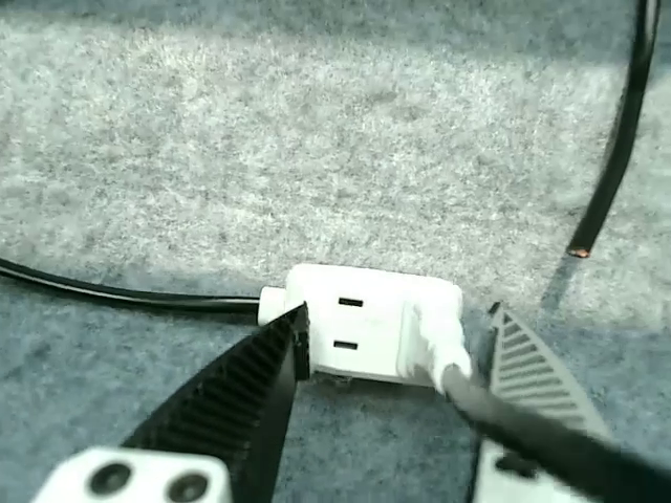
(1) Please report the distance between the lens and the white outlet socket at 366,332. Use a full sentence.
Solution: The white outlet socket at 366,332 appears at a camera distance of 13.1cm.
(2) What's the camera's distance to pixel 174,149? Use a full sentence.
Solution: Pixel 174,149 sits 14.7cm from the camera.
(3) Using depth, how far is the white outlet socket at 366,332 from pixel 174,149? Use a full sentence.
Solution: distance from the white outlet socket at 366,332 to pixel 174,149 is roughly 8.1cm
